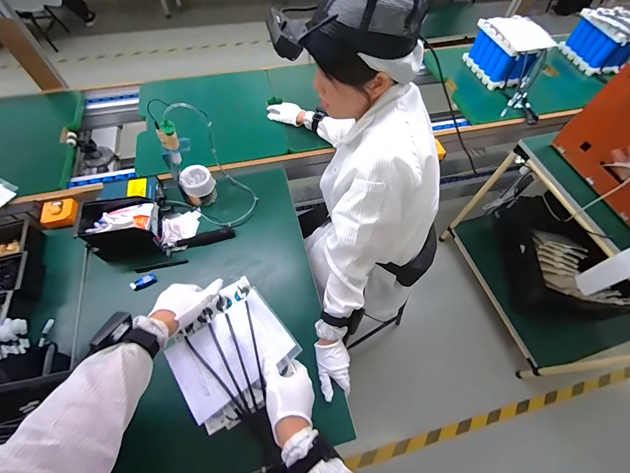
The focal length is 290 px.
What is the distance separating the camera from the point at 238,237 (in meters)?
0.886

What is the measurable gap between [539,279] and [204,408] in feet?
4.913

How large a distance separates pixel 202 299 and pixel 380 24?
1.867 feet

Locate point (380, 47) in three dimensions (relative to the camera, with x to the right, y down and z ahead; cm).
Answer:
(10.9, -31.4, 48.5)

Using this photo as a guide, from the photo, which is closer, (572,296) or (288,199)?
(288,199)

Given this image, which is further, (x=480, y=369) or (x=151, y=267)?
(x=480, y=369)

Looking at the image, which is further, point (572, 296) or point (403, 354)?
point (403, 354)

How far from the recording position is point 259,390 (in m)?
0.540

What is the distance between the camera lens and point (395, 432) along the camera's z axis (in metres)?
1.559

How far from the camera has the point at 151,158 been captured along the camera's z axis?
1.024 m

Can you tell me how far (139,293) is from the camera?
0.791 m

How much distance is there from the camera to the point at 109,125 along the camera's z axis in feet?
3.985

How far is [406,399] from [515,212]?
46.10 inches

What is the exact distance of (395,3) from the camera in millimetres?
449

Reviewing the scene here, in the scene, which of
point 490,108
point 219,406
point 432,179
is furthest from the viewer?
point 490,108

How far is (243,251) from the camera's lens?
0.869 m

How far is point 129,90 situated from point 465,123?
1365mm

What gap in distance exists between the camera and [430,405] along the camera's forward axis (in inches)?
61.27

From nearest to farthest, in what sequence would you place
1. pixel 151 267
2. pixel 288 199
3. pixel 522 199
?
pixel 151 267 → pixel 288 199 → pixel 522 199

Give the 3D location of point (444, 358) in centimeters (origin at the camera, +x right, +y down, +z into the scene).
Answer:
(72.3, 67.8, 163.1)

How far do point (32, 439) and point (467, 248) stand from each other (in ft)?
6.181

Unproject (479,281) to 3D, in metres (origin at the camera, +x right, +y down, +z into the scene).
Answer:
(0.937, 0.256, 1.663)

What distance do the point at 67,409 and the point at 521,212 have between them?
1848 millimetres
